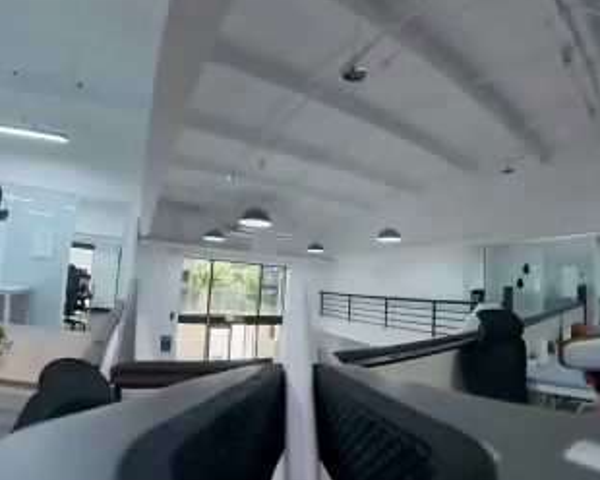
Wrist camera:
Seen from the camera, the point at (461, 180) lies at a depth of 5.99 m.
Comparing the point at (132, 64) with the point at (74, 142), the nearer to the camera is the point at (132, 64).
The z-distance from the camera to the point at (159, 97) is 1.36 m.
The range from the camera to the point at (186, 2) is 0.79 m.
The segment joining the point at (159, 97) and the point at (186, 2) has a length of 0.67 m.
